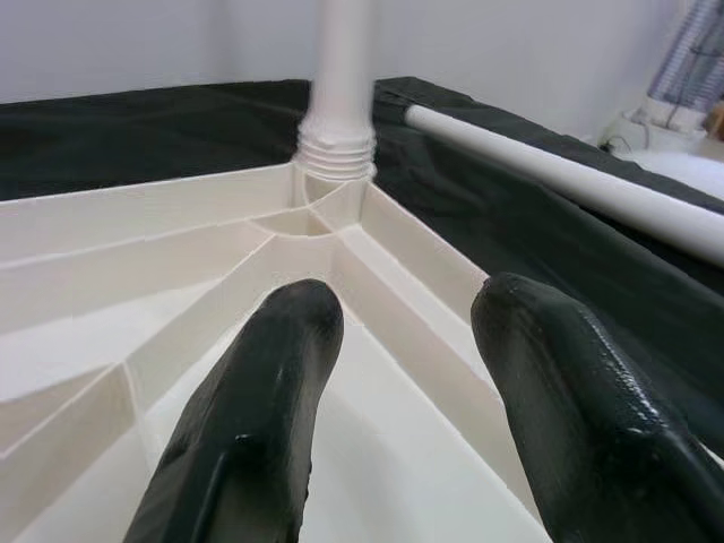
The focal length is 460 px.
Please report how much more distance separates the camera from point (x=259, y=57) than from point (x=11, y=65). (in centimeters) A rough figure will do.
13 cm
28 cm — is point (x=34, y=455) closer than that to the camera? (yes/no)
yes
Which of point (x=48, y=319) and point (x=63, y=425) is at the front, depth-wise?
point (x=63, y=425)
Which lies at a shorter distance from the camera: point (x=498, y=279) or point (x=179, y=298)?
point (x=498, y=279)
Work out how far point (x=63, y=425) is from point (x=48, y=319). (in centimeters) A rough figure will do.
7 cm
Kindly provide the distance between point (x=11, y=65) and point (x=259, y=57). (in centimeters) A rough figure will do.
21 cm
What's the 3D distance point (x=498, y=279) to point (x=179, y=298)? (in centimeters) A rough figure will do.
18 cm
